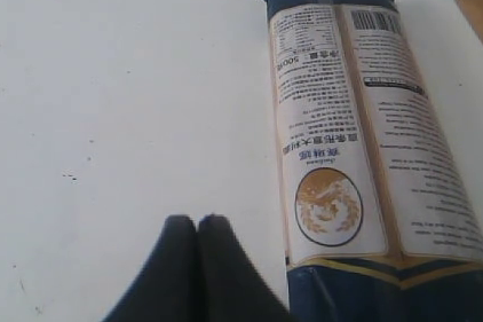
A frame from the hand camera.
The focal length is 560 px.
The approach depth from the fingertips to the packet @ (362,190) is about 0.124 metres.
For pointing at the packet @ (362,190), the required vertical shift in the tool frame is down.
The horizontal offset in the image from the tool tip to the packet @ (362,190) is 0.077 metres to the right.
